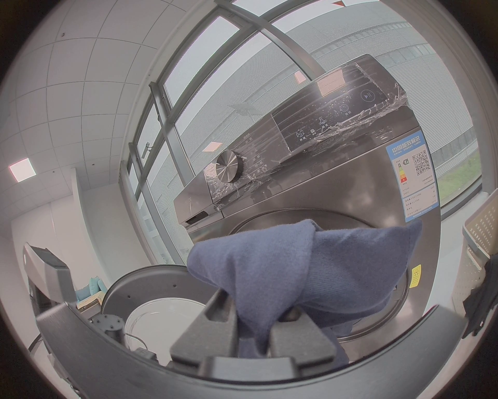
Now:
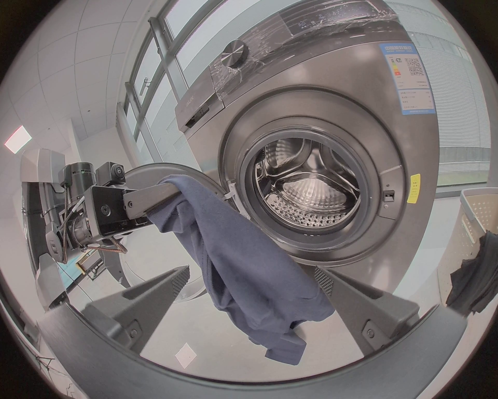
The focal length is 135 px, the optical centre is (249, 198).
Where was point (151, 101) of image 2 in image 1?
[152, 165]
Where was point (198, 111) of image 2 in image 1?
[197, 214]
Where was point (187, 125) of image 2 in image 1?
[187, 222]
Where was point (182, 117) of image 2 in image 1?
[182, 213]
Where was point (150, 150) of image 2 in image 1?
[149, 208]
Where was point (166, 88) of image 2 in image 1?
[165, 153]
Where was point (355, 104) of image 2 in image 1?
[356, 222]
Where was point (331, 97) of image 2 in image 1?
[331, 218]
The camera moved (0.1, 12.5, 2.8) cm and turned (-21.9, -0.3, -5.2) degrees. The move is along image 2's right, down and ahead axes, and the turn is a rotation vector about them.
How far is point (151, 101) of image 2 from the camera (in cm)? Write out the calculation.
Match in image 1: (152, 165)
Lens distortion: too large to triangulate
Depth ≈ 158.3 cm
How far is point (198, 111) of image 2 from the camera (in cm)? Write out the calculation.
Match in image 1: (197, 214)
Lens distortion: too large to triangulate
Depth ≈ 30.2 cm
